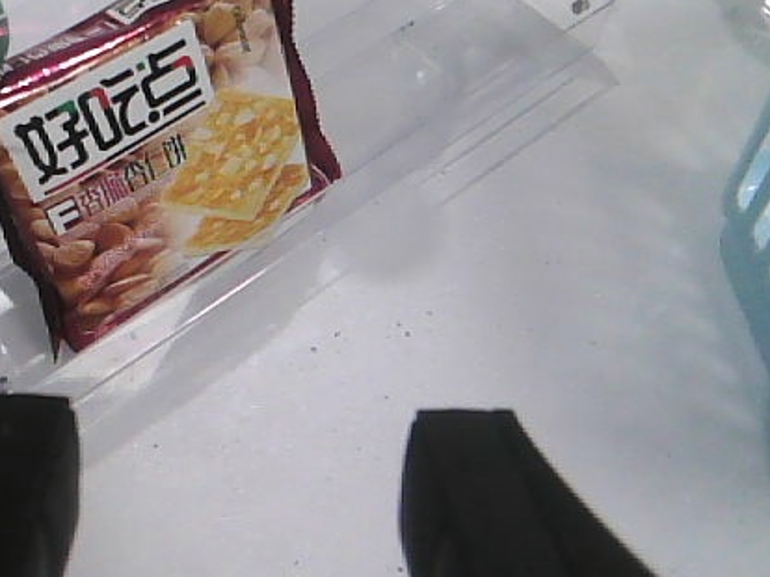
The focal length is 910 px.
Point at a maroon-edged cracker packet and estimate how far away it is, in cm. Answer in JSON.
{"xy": [142, 146], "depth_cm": 33.6}
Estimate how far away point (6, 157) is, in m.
0.309
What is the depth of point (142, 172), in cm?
34.1
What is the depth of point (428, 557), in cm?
10.2
